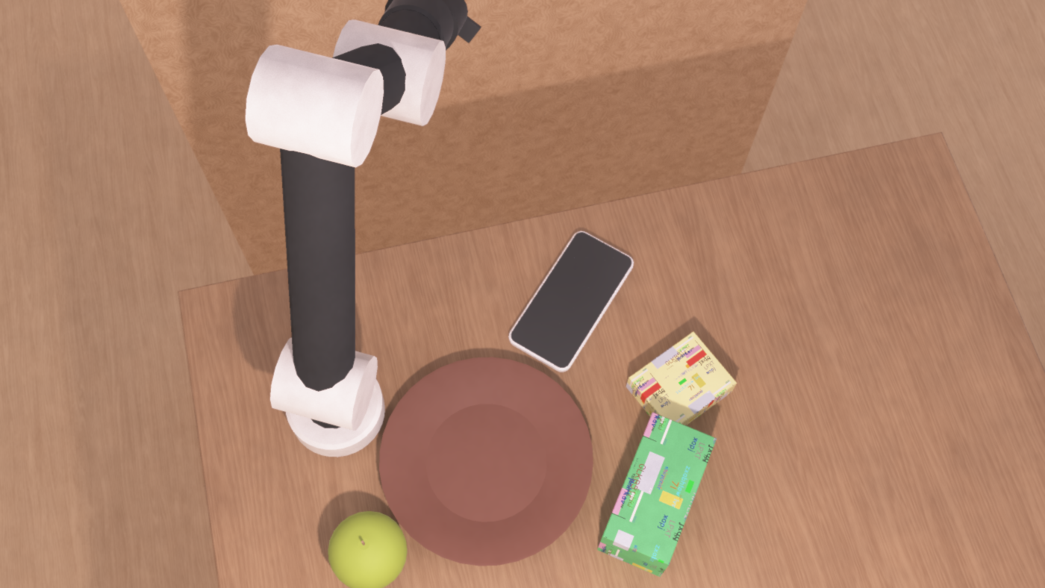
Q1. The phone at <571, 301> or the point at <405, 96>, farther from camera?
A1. The phone at <571, 301>

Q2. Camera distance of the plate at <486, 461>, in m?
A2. 1.17 m

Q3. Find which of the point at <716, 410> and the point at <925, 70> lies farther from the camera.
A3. The point at <925, 70>

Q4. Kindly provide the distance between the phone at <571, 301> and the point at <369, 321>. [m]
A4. 0.21 m

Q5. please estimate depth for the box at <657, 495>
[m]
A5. 1.10 m

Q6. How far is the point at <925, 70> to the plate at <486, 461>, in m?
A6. 1.54 m

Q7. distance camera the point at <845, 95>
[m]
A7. 2.29 m

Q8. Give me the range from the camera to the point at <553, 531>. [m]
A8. 1.13 m

